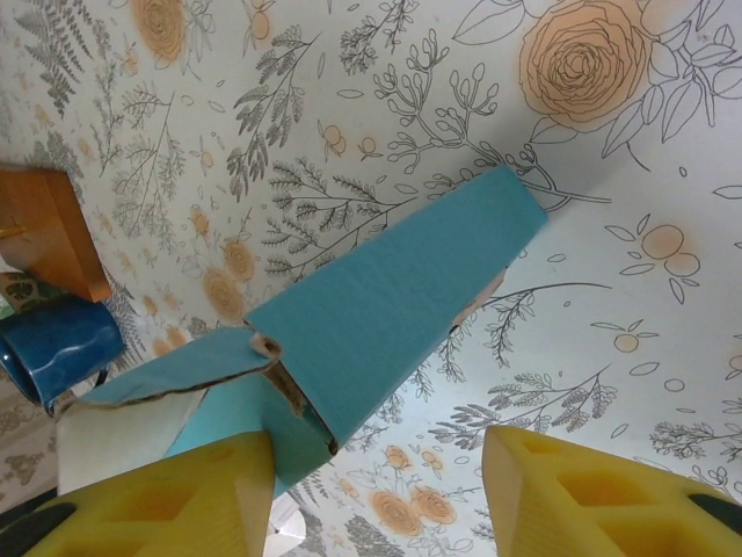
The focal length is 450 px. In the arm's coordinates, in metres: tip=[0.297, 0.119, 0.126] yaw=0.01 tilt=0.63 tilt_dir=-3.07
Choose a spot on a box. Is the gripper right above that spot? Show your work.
Box: at (383, 303)
Spot straight below the gripper: (549, 258)
Offset right in the image ~ -0.014 m
Offset up in the image ~ 0.020 m (as if seen from straight overhead; perspective puts the point's pixel below the landing spot)
Image right, in the arm's axes = (cos(yaw), sin(yaw)) = (cos(0.01), sin(0.01)) = (1.000, 0.010)
Image up, in the arm's axes = (-sin(yaw), cos(yaw)) = (-0.010, 1.000)
Move = offset right * image right + offset up * image up = -0.014 * (1.000, 0.010) + 0.020 * (-0.010, 1.000) = (-0.014, 0.020) m
Target = tip + move = (0.297, 0.119) + (-0.014, 0.020) = (0.283, 0.139) m
Length of the move = sqrt((-0.014)**2 + 0.020**2) = 0.024 m
Lined up (within 0.02 m)? 0.024 >= 0.02, so no
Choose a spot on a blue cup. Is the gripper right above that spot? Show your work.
Blue cup: at (57, 348)
Spot straight below the gripper: (549, 258)
Offset right in the image ~ -0.396 m
Offset up in the image ~ -0.166 m
Image right, in the arm's axes = (cos(yaw), sin(yaw)) = (cos(0.01), sin(0.01)) = (1.000, 0.010)
Image up, in the arm's axes = (-sin(yaw), cos(yaw)) = (-0.010, 1.000)
Move = offset right * image right + offset up * image up = -0.396 * (1.000, 0.010) + (-0.166) * (-0.010, 1.000) = (-0.394, -0.170) m
Target = tip + move = (0.297, 0.119) + (-0.394, -0.170) = (-0.097, -0.051) m
Length of the move = sqrt((-0.394)**2 + (-0.170)**2) = 0.429 m
Lined up (within 0.02 m)? 0.429 >= 0.02, so no
